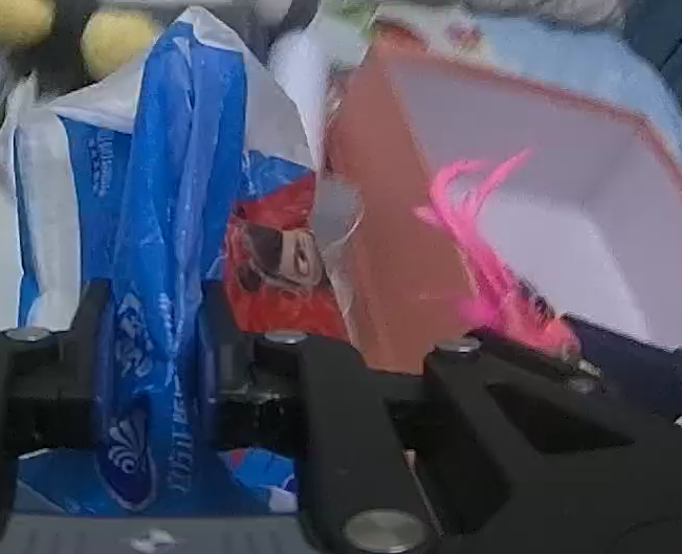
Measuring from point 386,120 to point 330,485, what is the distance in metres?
0.50

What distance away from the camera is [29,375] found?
3.89 inches

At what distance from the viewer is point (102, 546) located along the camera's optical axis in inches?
2.46

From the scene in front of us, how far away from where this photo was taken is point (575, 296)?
689mm

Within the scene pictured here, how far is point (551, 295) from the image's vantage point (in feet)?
2.22

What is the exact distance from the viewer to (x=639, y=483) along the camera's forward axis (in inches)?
2.95

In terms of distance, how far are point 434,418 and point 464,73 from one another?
0.57 m

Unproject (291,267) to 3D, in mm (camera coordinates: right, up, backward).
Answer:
(-12, 2, -194)

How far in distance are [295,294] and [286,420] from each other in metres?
0.08

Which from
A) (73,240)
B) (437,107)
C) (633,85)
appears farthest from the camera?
(633,85)

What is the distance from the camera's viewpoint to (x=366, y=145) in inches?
22.66

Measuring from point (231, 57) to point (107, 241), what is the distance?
58mm

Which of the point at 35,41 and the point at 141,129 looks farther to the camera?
the point at 35,41

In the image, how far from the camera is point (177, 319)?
14.5 centimetres

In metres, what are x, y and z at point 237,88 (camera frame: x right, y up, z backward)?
(-0.025, 0.046, -0.185)

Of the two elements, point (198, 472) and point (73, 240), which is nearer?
point (198, 472)

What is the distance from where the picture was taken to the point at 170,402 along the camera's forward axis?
0.449 feet
